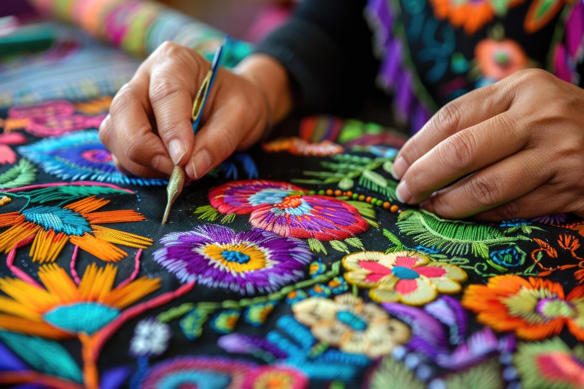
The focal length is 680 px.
Q: how far is it the red and purple flower at column 288, row 210 to the embroidered flower at column 233, row 258
A: 5.6 cm or so.
Q: Decide: the red and purple flower at column 288, row 210 or the embroidery needle tool, larger in actual size.
A: It's the embroidery needle tool.
Q: What would a ruler say the embroidered flower at column 233, row 258 is, lengthwise?
A: Somewhere around 8.0 cm.
